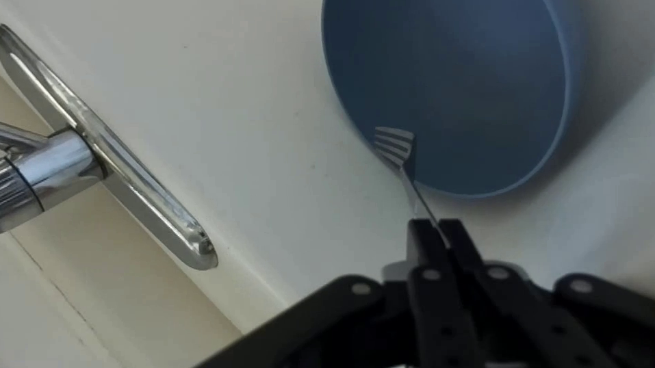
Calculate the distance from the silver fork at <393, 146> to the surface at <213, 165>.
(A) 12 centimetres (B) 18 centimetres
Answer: (B)
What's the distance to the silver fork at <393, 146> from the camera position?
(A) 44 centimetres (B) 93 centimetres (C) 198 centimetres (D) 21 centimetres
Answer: (D)
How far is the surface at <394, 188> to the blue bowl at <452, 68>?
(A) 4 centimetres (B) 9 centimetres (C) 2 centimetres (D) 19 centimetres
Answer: (B)
